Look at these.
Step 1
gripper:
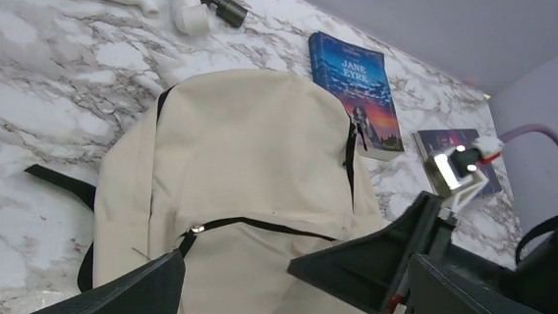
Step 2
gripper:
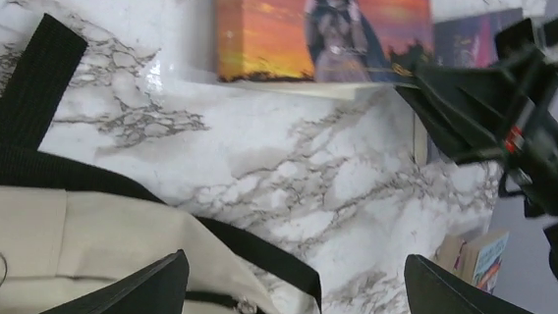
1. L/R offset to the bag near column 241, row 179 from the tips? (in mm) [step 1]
left by 76 mm
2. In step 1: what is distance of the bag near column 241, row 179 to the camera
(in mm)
447 mm
